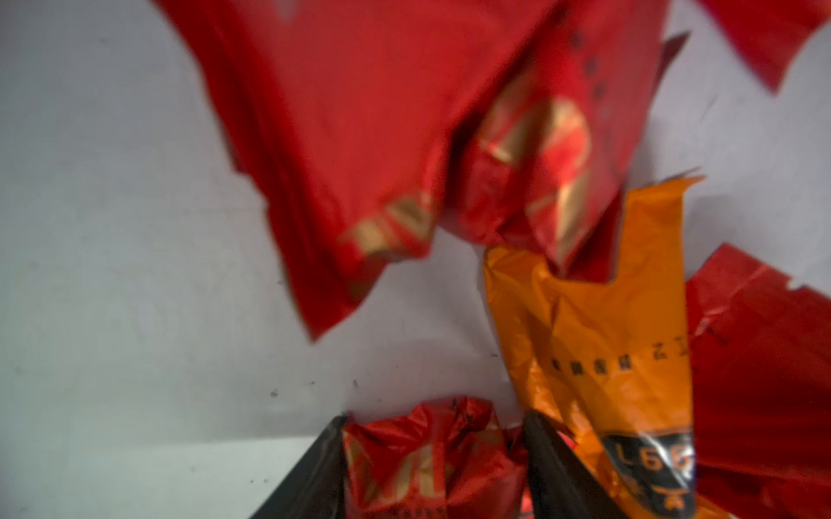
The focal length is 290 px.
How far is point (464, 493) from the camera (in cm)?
7.8
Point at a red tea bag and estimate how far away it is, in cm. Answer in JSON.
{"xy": [427, 453], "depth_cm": 8.1}
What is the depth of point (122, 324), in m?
0.071
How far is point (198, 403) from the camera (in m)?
0.082
